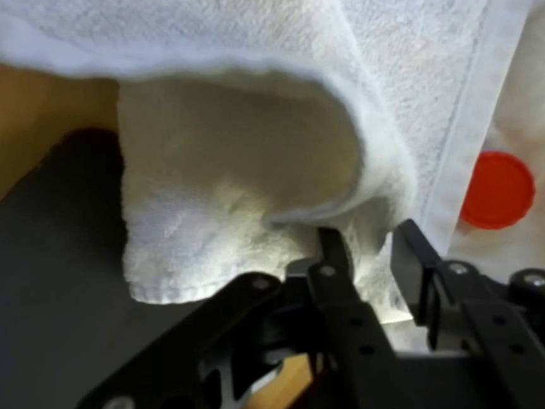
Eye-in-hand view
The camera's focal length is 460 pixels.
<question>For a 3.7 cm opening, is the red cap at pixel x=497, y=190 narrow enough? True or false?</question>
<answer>true</answer>
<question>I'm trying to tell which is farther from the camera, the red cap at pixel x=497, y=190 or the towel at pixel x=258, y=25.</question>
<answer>the red cap</answer>
